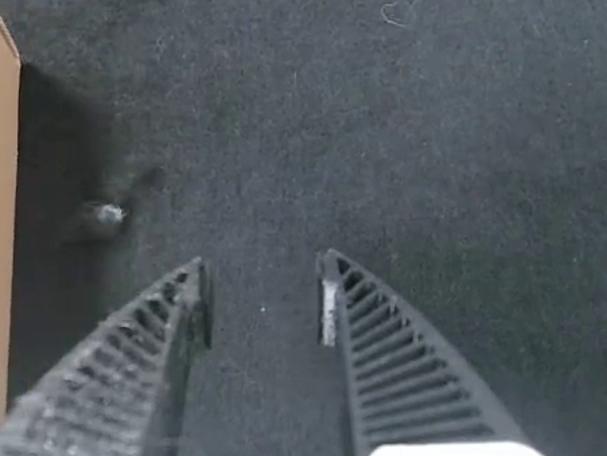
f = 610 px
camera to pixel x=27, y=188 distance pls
0.193 metres
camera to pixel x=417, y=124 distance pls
0.214 metres
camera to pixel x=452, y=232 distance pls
0.206 metres
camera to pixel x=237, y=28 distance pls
0.216 metres
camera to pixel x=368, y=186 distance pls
0.207 metres
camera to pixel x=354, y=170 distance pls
0.208 metres
